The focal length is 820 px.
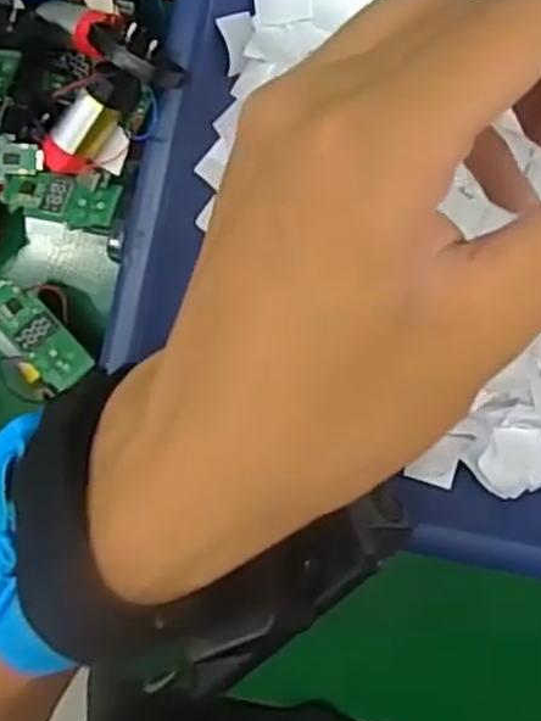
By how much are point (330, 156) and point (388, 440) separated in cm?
5.8

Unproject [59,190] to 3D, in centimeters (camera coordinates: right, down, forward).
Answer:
(-7.0, -5.8, 28.4)

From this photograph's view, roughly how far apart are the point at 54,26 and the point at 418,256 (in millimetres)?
177

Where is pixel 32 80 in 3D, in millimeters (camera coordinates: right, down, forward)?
(-77, -90, 269)

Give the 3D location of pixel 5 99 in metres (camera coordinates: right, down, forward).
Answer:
(-0.084, -0.083, 0.265)

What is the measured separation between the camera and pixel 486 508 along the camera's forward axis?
262mm

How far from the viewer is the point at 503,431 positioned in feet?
0.87

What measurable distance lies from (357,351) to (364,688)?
0.19 meters

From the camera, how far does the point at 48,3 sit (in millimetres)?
270

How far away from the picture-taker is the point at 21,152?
0.29 m

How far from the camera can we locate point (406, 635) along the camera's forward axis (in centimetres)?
31.5

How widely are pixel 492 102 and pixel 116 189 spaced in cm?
17.0

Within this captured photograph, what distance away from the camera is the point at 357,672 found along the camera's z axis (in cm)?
30.9

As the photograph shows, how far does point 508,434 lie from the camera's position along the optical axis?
0.869 ft

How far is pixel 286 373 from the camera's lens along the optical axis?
157mm

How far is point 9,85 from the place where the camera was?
0.864 ft
